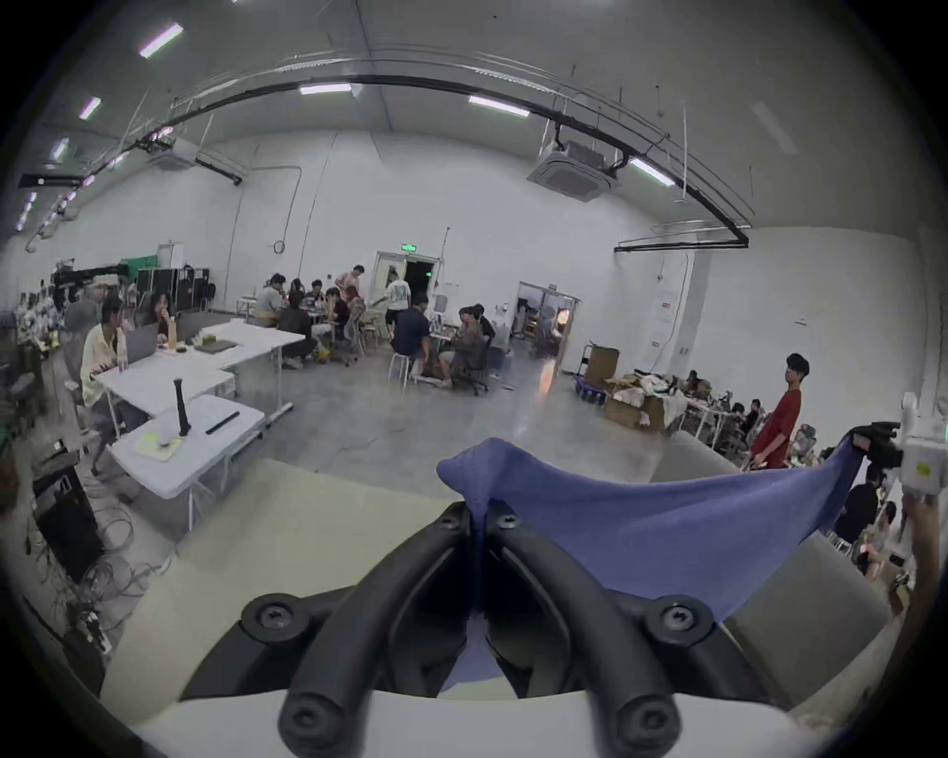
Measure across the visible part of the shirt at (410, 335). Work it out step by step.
Physical span ≈ 61.1 cm
Endpoints: (407, 355), (416, 309)
Apparent span = √((416 − 407)² + (355 − 309)²) = 47 px
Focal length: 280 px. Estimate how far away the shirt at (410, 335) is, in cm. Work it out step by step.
Distance = focal length × physical span ÷ apparent span = 280 × 61.1 ÷ 47 = 364.0 cm
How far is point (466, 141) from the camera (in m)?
5.183
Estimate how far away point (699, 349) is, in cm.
591.7
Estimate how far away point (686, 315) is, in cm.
594.7
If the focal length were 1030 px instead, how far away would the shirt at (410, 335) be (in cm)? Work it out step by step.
Distance = focal length × physical span ÷ apparent span = 1030 × 61.1 ÷ 47 = 1339.0 cm
